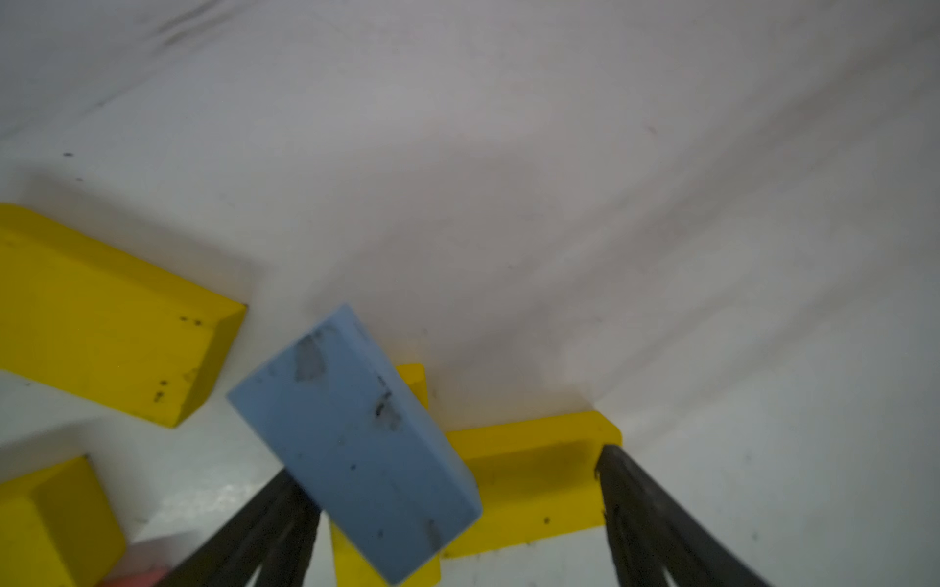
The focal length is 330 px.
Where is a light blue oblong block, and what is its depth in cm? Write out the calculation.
Pixel: (328, 402)
Edges: (286, 349), (437, 552)
Apparent size = √((437 - 286)² + (552 - 349)²) = 253 px
Actual size ≈ 5.4 cm
Distance from the camera = focal length · actual size / apparent size = 330 · 5.4 / 253 = 7.0 cm
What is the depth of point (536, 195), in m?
0.106
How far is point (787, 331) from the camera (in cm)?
12.9
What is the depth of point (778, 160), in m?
0.120
